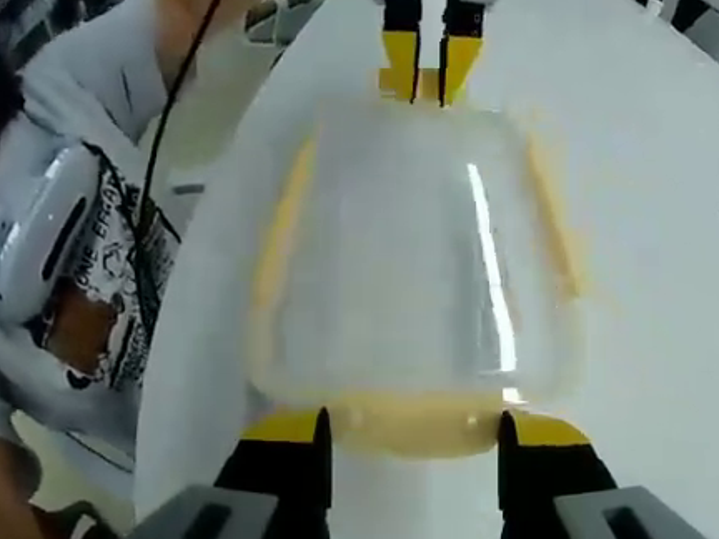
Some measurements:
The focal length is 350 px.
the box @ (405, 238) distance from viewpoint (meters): 0.24
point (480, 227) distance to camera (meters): 0.24
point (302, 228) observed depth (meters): 0.25
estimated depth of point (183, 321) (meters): 0.25
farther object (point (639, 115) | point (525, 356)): point (639, 115)
